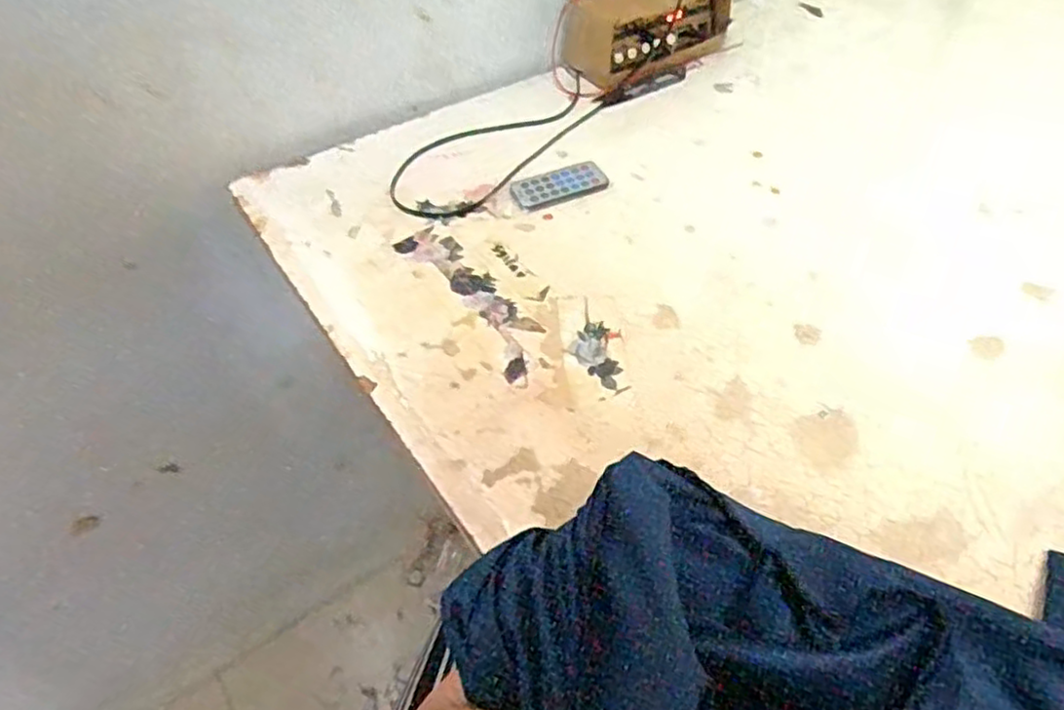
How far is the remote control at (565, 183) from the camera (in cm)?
64.4
